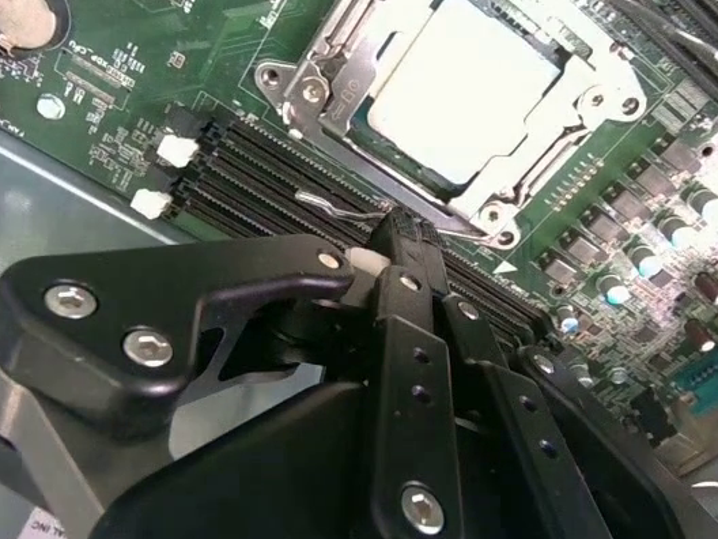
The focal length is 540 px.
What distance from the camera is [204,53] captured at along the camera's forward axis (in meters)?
0.16

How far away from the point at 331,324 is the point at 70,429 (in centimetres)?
5.3

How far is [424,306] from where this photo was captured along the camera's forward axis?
0.11 metres

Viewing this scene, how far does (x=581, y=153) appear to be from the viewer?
171 mm

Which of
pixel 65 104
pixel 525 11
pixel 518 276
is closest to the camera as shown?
pixel 525 11

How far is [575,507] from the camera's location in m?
0.07

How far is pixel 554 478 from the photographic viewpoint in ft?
0.25

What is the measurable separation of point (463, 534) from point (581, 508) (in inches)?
0.84

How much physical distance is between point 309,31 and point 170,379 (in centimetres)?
11.9

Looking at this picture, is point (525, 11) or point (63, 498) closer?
point (63, 498)

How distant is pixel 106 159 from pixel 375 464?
0.15 meters

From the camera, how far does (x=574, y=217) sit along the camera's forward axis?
0.18m

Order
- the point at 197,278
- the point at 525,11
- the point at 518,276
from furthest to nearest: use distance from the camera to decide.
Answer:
the point at 518,276, the point at 525,11, the point at 197,278

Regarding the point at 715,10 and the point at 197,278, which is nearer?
the point at 197,278

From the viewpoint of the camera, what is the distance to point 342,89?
156mm

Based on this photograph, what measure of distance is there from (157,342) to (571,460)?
64 mm

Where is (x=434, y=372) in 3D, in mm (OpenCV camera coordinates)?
(12, 17, 89)

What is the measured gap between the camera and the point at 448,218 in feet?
0.60

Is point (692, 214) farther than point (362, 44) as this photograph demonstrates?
Yes

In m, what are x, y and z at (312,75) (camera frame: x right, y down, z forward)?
(-0.013, -0.056, 0.155)

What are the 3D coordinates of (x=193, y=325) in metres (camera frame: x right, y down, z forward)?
(-0.023, 0.008, 0.077)

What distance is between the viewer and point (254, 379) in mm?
108

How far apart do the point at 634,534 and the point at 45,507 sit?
0.09 meters
